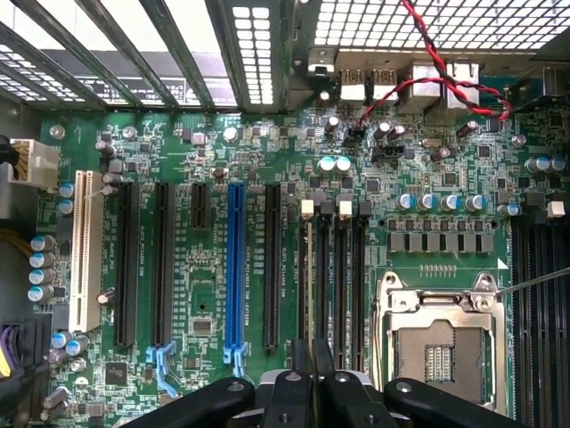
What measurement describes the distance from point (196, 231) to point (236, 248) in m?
0.03

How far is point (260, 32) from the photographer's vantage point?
0.407 ft

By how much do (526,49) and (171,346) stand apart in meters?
0.24

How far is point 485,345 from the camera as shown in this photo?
0.20m

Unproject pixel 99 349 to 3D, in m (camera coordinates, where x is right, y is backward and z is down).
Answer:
(-0.104, -0.196, 0.074)

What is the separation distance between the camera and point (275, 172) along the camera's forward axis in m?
0.20

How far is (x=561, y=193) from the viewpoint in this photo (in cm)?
20.6

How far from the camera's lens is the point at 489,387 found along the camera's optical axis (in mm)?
198

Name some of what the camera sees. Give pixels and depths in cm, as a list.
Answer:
- white end clip (308, 208): 18.5 cm

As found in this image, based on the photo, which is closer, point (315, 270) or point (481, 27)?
point (481, 27)

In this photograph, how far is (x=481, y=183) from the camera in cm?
20.6

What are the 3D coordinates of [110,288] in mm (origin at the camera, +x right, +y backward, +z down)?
(-98, -196, 40)

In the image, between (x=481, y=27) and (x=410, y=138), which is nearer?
(x=481, y=27)

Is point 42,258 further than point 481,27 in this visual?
Yes

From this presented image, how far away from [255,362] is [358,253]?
8.5 cm

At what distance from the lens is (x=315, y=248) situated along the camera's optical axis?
0.658 feet

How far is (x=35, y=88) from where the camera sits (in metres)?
0.17

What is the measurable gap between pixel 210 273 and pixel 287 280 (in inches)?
1.73
